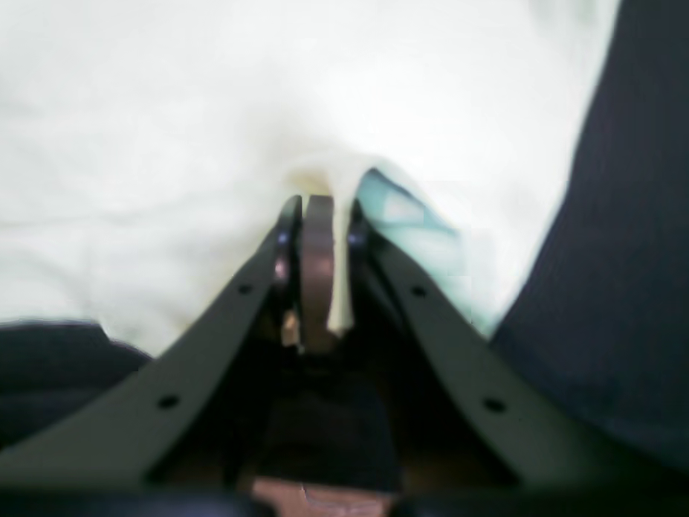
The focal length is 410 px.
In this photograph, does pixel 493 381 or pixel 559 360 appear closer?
pixel 493 381

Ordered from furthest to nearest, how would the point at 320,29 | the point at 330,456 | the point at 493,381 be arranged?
the point at 330,456 → the point at 320,29 → the point at 493,381

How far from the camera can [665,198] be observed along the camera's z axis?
6.45 inches

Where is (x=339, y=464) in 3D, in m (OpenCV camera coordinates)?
(-0.003, 0.112, 0.221)

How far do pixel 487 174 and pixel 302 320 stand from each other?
95 millimetres

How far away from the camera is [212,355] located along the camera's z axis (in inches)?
2.61

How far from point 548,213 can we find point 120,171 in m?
0.175

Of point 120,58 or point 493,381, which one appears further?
point 120,58

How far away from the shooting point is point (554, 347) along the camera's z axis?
7.36 inches

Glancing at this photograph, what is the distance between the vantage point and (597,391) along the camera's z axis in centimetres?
18.9

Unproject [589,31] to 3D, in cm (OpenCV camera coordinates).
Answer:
(8.9, -8.3, 15.1)

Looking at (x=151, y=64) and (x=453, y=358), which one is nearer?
(x=453, y=358)

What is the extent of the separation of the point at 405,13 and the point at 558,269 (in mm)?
120

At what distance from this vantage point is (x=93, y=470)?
0.146 ft

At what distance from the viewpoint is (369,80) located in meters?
0.149

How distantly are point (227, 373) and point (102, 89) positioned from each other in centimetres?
15.7

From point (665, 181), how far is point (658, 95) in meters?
0.033

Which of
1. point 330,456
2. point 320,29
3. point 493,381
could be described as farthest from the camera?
point 330,456

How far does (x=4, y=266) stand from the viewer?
0.208 m

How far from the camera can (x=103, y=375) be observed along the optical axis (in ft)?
0.748

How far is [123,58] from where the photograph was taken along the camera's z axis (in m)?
0.164

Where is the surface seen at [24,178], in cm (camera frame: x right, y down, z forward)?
(-14.5, -3.6, 17.7)

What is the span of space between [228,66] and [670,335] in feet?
0.701
